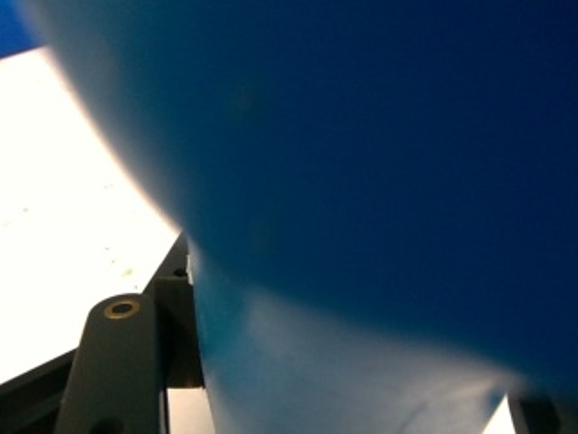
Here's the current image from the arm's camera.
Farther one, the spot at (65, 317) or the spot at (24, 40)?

the spot at (24, 40)

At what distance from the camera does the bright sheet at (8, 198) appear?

around 0.21 m

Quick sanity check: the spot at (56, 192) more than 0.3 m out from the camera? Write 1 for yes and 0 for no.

0

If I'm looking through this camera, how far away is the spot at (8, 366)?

around 0.15 m

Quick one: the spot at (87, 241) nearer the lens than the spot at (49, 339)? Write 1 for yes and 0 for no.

0

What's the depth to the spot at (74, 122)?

around 0.26 m

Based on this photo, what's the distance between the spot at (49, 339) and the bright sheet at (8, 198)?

around 0.10 m

